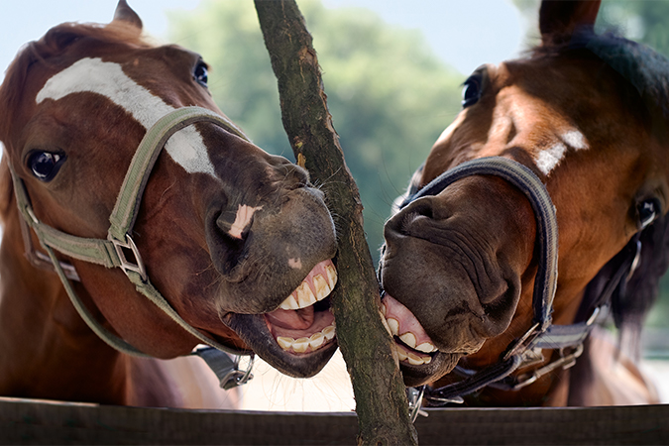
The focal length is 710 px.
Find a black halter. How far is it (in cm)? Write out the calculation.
Position in the image: (539, 299)
Edge pixels: (517, 389), (527, 168)
Span in the image = sqrt((527 - 517)^2 + (389 - 168)^2) = 221 px
Real span: about 21.3 cm
Distance = focal length * real span / span in the image = 710 * 21.3 / 221 = 68.4 cm
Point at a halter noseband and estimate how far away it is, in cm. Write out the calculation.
Position in the image: (126, 244)
Edge pixels: (142, 139), (223, 387)
Span in the image = sqrt((223 - 142)^2 + (387 - 139)^2) = 261 px
Real span: about 23.6 cm
Distance = focal length * real span / span in the image = 710 * 23.6 / 261 = 64.2 cm
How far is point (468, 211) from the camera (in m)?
0.613
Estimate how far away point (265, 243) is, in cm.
53.6
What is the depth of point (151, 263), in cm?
63.9
